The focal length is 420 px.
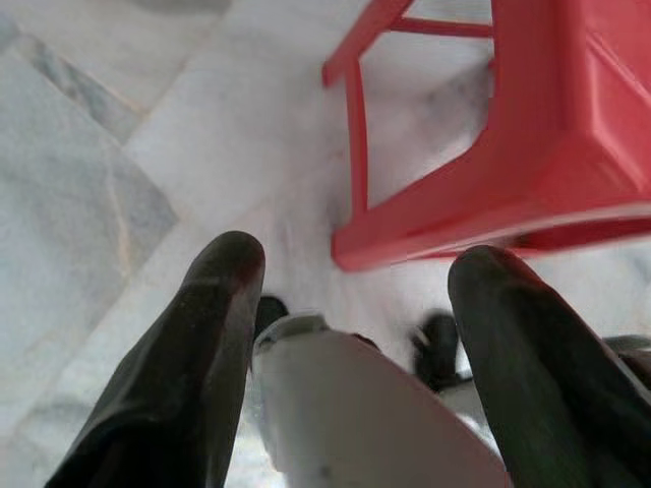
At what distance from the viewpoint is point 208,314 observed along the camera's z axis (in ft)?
0.221

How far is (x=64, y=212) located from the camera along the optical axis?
57.2cm

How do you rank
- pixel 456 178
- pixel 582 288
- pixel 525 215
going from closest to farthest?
pixel 525 215 → pixel 456 178 → pixel 582 288

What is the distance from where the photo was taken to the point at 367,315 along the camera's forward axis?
0.635m

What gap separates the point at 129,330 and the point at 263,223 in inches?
9.57

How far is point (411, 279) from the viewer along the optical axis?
652 millimetres

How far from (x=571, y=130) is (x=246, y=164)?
0.479 m

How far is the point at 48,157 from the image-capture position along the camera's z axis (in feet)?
1.879

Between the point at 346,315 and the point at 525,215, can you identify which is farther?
the point at 346,315

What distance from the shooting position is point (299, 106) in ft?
2.092

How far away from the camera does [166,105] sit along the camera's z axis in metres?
0.605

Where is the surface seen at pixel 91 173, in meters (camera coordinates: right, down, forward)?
(-0.336, -0.097, 0.581)

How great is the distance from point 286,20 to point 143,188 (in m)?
0.341

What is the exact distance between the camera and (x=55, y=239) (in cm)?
56.7

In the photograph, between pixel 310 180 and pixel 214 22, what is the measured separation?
28.2 centimetres

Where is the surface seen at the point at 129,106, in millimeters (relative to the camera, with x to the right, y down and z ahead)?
(-288, -198, 596)

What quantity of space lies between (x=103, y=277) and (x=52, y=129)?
0.220 metres

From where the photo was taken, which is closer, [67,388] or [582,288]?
[67,388]

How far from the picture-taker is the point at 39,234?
22.21 inches

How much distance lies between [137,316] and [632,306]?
0.833 meters

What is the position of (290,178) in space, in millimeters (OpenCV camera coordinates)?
(-56, -97, 628)

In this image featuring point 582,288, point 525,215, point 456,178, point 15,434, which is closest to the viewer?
point 525,215
